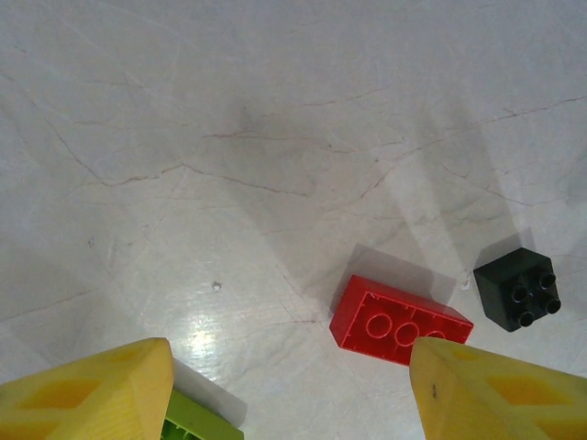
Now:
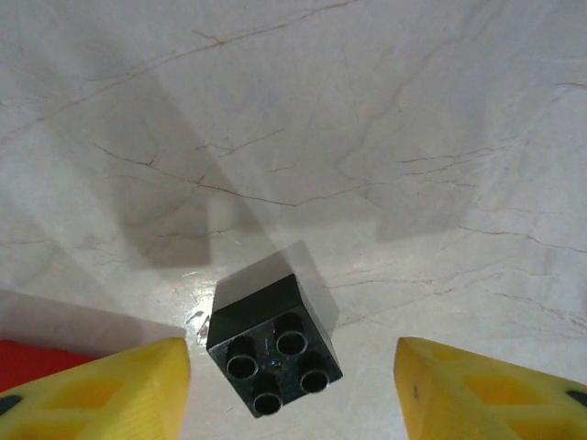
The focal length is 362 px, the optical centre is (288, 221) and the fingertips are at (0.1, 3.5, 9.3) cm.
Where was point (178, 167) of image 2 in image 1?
[478, 179]
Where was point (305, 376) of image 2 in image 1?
[550, 302]
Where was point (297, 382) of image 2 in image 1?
[544, 306]
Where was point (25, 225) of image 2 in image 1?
[391, 207]
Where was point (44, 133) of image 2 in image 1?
[418, 156]
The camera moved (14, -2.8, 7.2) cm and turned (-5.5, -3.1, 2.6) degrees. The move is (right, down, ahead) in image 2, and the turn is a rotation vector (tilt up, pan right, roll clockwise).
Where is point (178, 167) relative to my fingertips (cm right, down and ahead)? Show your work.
In image 1: (478, 179)
Lens distortion: small
Without the rotation = (478, 179) rotated by (5.5, 3.1, -2.6) degrees = (504, 132)
Parallax in x = 504 − 178 = 326 px
Pixels from centre = 504 − 288 = 216 px
Depth = (focal length × move right − pixels from centre × move ahead) / parallax = (362 × 14 − 216 × 7.2) / 326 = (5068 − 1555.2) / 326 = 3512.8 / 326 = 10.8 cm
Right of the camera = (x − centre x) × depth / focal length = (178 − 288) × 10.8 / 362 = -3.3 cm
Down from the camera = (y − centre y) × depth / focal length = (167 − 221) × 10.8 / 362 = -1.6 cm
From the fingertips = (right, down, depth) − fingertips = (-3.3, -1.6, 10.8) − (0.1, 3.5, 9.3) = (-3.4, -5.1, 1.5) cm
Between the fingers? no
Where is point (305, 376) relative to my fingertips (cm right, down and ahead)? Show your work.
In image 1: (550, 302)
Lens distortion: small
Without the rotation = (550, 302) rotated by (5.5, 3.1, -2.6) degrees = (579, 256)
Parallax in x = 579 − 305 = 274 px
Pixels from centre = 579 − 288 = 291 px
Depth = (focal length × move right − pixels from centre × move ahead) / parallax = (362 × 14 − 291 × 7.2) / 274 = (5068 − 2095.2) / 274 = 2972.8 / 274 = 10.8 cm
Right of the camera = (x − centre x) × depth / focal length = (305 − 288) × 10.8 / 362 = 0.5 cm
Down from the camera = (y − centre y) × depth / focal length = (376 − 221) × 10.8 / 362 = 4.6 cm
From the fingertips = (right, down, depth) − fingertips = (0.5, 4.6, 10.8) − (0.1, 3.5, 9.3) = (0.4, 1.1, 1.5) cm
Between the fingers? maybe
